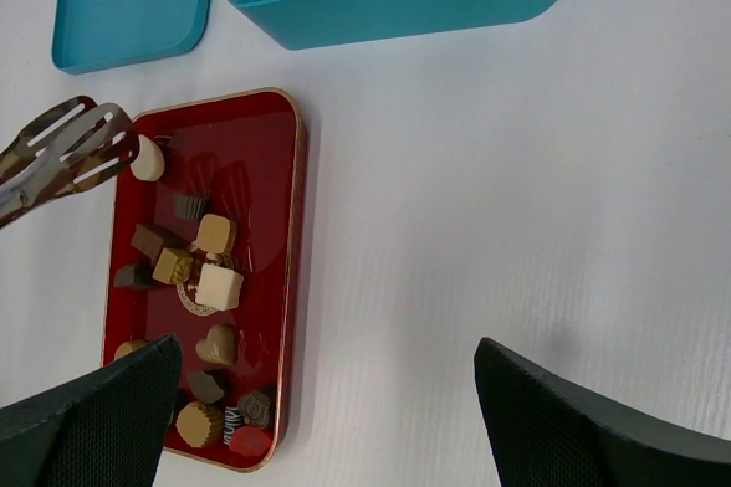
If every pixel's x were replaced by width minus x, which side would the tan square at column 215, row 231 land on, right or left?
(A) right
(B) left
A
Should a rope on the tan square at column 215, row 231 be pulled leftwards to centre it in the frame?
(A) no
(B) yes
A
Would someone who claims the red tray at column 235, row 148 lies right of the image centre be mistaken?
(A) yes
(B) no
A
